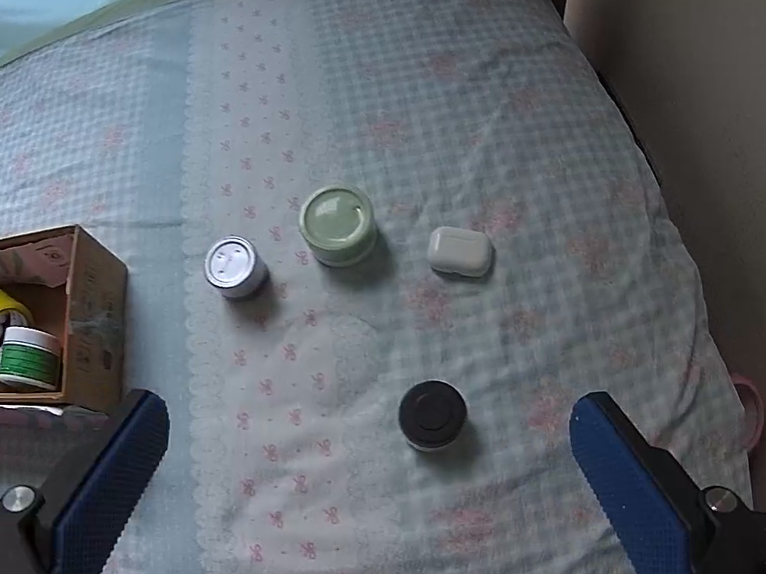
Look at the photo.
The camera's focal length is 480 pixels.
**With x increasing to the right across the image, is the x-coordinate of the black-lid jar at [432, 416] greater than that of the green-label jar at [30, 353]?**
yes

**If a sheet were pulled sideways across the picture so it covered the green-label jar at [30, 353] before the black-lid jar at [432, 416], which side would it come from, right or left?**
left

